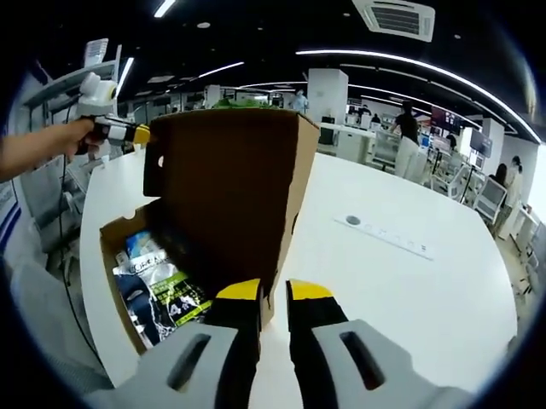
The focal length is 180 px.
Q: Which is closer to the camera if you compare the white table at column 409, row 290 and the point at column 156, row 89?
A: white table at column 409, row 290
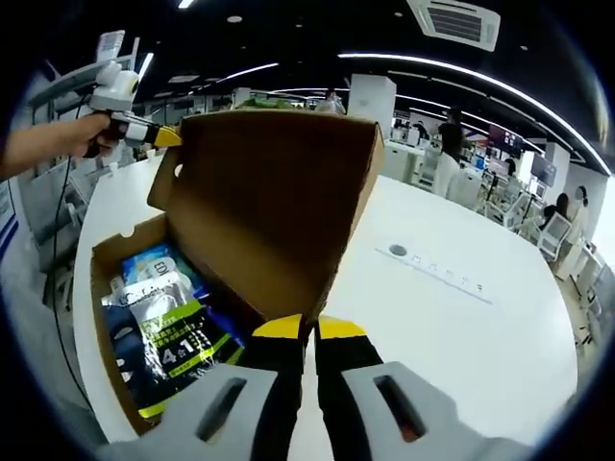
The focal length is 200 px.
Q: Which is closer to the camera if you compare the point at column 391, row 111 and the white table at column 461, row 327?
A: white table at column 461, row 327
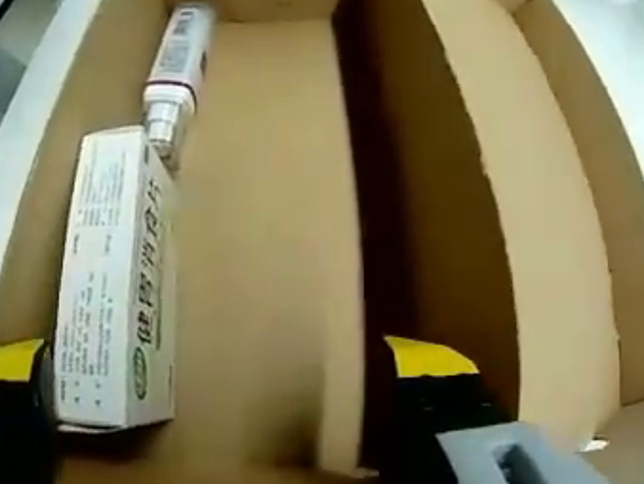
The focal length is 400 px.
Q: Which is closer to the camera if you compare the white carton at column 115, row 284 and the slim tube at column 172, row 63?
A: white carton
